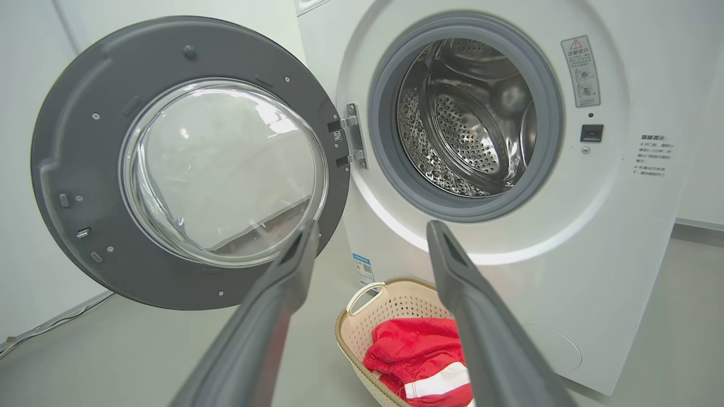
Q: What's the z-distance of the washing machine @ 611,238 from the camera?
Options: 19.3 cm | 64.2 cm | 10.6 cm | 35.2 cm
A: 35.2 cm
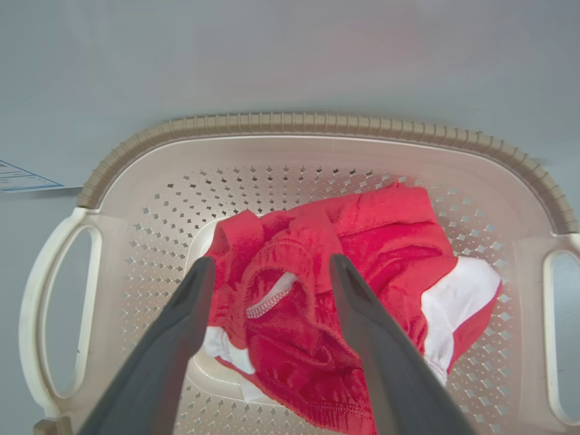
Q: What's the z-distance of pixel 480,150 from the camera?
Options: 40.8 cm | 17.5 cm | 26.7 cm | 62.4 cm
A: 17.5 cm
